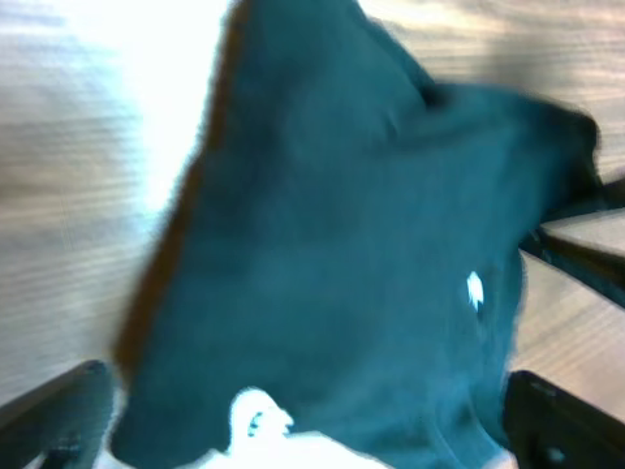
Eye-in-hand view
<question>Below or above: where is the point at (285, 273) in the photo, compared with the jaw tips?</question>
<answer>above</answer>
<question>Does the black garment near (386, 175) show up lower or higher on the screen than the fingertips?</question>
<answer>higher</answer>
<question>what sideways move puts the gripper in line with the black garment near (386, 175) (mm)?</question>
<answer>right: 31</answer>
